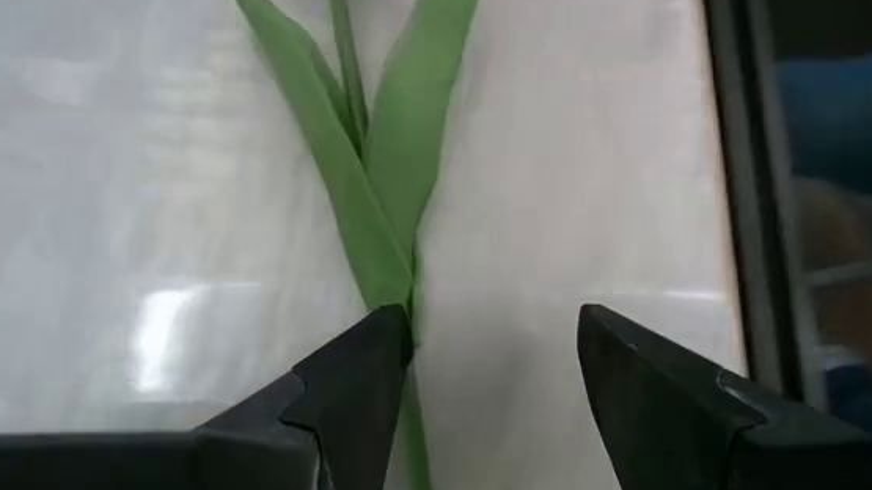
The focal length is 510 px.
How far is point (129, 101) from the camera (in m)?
0.115
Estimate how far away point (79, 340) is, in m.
0.103
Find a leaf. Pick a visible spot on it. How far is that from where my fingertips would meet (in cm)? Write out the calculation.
Where the fingertips would meet: at (489, 331), depth ≈ 11.0 cm
Leaf: at (425, 58), depth ≈ 13.1 cm
Forward = object depth − fingertip depth = 13.1 − 11.0 = 2.1 cm
Right of the fingertips ≈ -1.4 cm
Down from the fingertips ≈ -6.6 cm
Total distance = √(forward² + right² + down²) = √(2.1² + (-1.4)² + (-6.6)²) = 7.1 cm
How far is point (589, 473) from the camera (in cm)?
12.0
